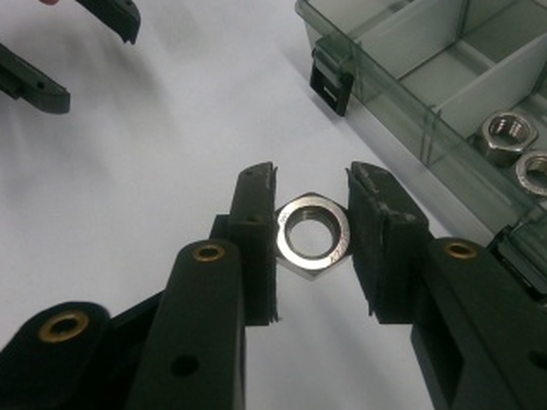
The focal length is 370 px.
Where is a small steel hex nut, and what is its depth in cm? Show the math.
Pixel: (309, 208)
Edge pixels: (312, 194), (312, 278)
Apparent size = 278 − 194 = 84 px
Real size ≈ 2.1 cm
Depth = focal length × real size ÷ apparent size = 370 × 2.1 ÷ 84 = 9.2 cm
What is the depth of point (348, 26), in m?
0.212
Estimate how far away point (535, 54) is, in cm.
14.4
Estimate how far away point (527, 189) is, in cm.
14.7
